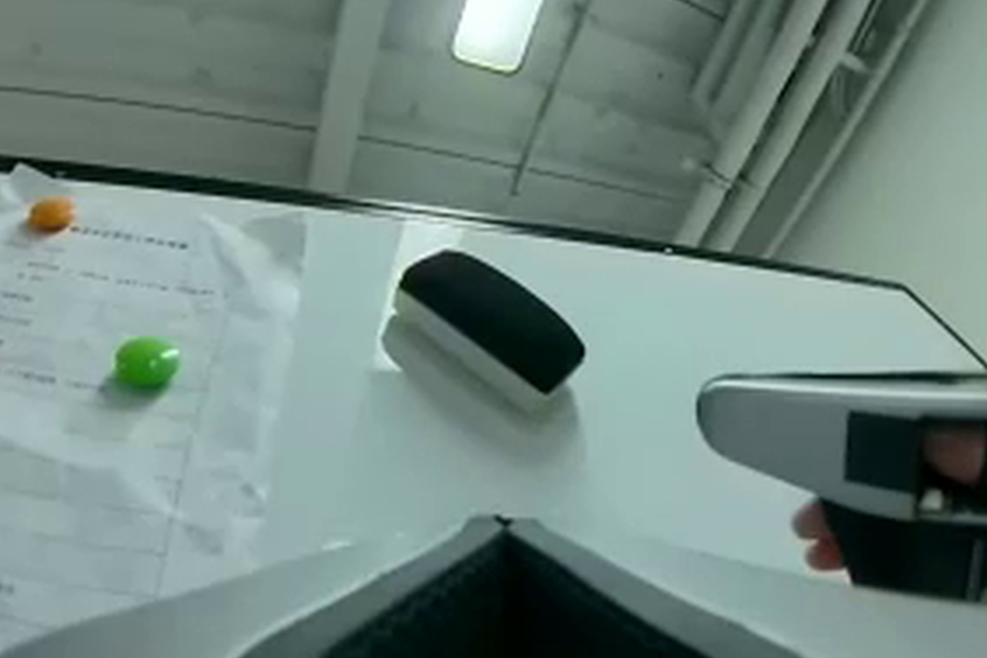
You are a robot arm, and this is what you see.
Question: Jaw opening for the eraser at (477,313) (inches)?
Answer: 2.2 inches.

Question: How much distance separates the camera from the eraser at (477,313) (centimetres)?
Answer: 29.2 centimetres.

